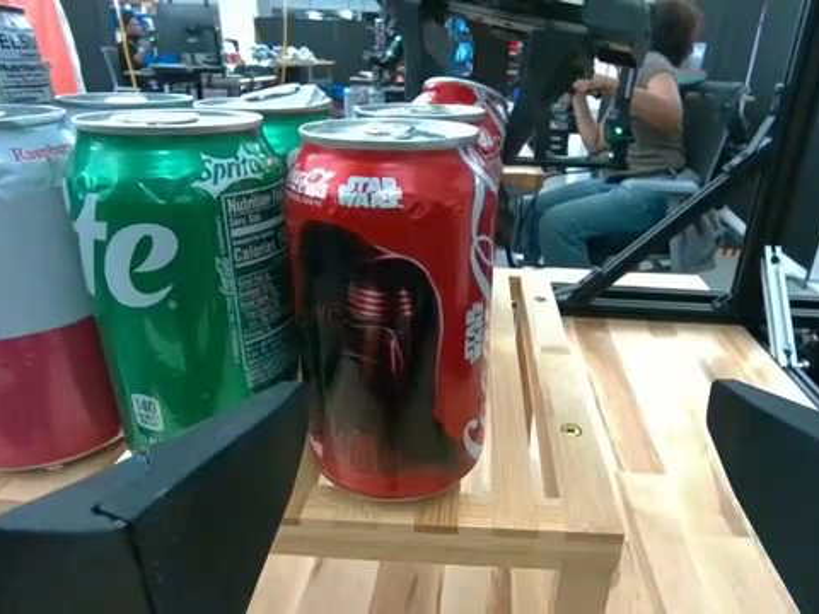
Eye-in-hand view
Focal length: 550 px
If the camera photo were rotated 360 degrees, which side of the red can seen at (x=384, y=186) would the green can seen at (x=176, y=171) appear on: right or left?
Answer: left
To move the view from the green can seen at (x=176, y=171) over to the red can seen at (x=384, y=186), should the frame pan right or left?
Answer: right
